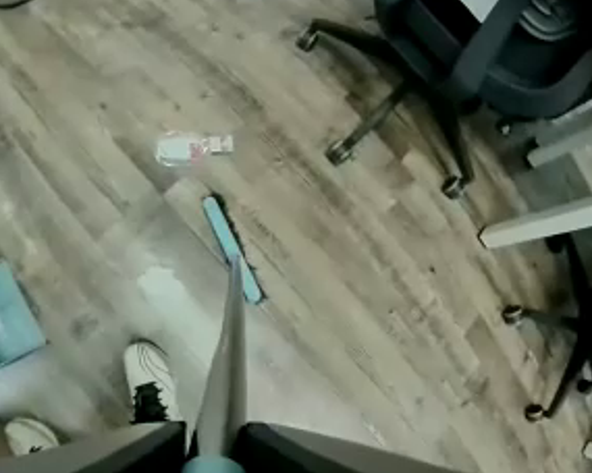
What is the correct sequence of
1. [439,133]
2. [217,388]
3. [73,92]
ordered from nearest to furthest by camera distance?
[217,388] → [73,92] → [439,133]

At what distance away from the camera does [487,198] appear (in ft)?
3.398

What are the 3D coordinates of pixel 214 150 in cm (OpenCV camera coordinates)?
(-19.9, -22.4, 77.2)

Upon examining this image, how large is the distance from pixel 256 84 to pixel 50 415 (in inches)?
40.70

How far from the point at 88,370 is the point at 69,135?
0.605 meters

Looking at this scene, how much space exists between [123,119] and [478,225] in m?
1.099

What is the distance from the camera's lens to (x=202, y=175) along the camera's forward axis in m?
0.749

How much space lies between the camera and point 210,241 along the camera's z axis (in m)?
0.723

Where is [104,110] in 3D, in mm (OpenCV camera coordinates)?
(-484, -349, 703)

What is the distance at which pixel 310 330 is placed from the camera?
757 mm

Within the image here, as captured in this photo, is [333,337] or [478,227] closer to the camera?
[333,337]

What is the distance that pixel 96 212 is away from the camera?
649 millimetres

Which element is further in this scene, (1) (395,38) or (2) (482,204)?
(2) (482,204)

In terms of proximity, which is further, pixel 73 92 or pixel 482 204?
pixel 482 204

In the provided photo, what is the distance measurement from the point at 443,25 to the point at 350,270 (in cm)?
57.0

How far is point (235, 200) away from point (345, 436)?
0.673 m

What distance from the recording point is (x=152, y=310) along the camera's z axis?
64.9 cm

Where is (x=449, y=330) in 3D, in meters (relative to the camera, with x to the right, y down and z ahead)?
(0.459, 0.264, 0.887)

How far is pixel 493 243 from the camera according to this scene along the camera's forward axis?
3.129 ft

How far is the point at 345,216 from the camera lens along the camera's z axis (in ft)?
2.778

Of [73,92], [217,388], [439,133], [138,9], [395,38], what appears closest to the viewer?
[217,388]

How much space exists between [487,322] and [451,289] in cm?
18.5

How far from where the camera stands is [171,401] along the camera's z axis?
56.9cm
